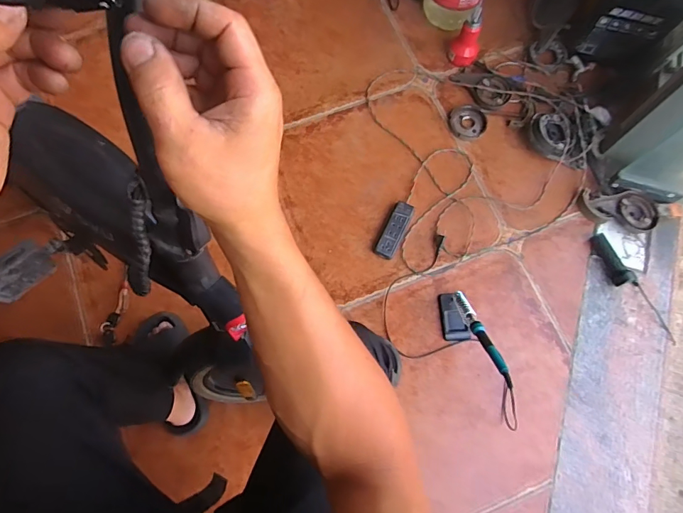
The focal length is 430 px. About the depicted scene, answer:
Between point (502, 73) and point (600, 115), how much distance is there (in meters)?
0.26

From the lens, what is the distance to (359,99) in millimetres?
1120

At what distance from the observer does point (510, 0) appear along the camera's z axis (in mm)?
1220

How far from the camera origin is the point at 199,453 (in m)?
0.88

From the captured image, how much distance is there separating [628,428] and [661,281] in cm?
33.3

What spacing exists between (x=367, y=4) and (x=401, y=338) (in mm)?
903

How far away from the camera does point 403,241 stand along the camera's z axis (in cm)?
101.8

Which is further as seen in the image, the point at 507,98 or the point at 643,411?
the point at 507,98

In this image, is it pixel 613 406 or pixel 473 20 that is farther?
pixel 473 20

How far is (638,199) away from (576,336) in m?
0.36

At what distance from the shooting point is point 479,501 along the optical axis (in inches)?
34.09

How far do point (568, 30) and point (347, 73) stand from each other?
0.57 meters

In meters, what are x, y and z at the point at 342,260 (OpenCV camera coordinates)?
(0.002, 0.009, 1.000)

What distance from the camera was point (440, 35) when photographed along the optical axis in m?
1.15

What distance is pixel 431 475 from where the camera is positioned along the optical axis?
88.6 centimetres

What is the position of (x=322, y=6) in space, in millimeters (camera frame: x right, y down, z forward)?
(-50, -662, 1146)

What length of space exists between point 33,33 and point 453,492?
96.7 cm

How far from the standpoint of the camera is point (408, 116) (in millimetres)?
1107

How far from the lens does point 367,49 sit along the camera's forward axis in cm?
114.6

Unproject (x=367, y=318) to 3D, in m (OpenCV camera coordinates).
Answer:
(0.058, 0.139, 0.967)

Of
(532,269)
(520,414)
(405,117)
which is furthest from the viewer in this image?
(405,117)

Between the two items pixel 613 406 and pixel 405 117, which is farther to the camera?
pixel 405 117

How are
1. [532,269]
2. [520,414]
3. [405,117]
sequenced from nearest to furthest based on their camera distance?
[520,414], [532,269], [405,117]
